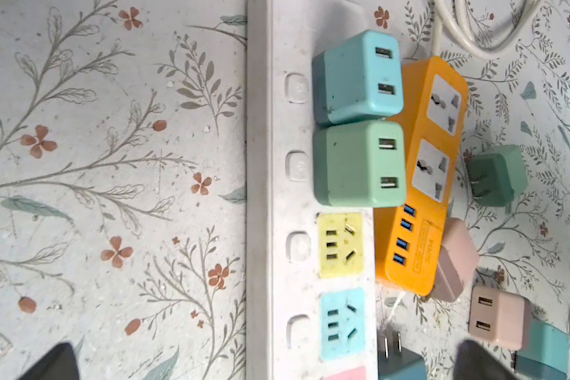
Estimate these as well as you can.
Query: If a depth cutoff kept only the closer of the pastel teal cube plug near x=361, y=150 and the orange power strip, would the pastel teal cube plug be cut out?
Result: no
Query: If you covered the half of the photo that doesn't show the orange power strip, which half would stay visible, left or right?
Result: right
Query: Suppose the right side of the image were blacked out. Would the orange power strip be hidden?
Result: yes
Query: Were both items moved onto the same ray from the camera without changing their distances, which would be the occluded one, the pastel teal cube plug or the orange power strip?
Result: the orange power strip
